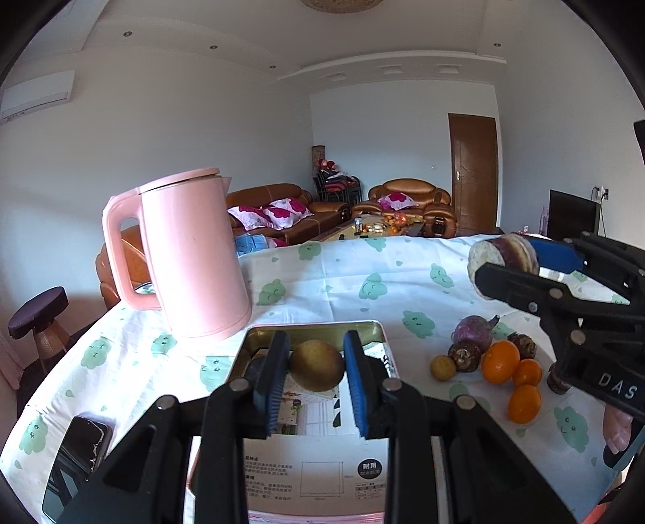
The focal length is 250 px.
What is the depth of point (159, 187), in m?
0.23
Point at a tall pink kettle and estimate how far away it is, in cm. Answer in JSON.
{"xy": [200, 293], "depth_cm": 29.6}
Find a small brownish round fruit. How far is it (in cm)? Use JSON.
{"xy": [442, 366], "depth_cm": 21.6}
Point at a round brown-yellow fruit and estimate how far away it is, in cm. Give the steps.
Location: (317, 364)
Opposite edges: (297, 346), (336, 385)
Size in pixels = √((336 - 297)² + (385 - 346)²) = 55 px
Actual size ≈ 2.5 cm
Distance = focal length × actual size / size in pixels = 250 × 2.5 / 55 = 11.4 cm
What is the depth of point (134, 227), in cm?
112.2
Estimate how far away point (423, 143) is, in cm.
352.2
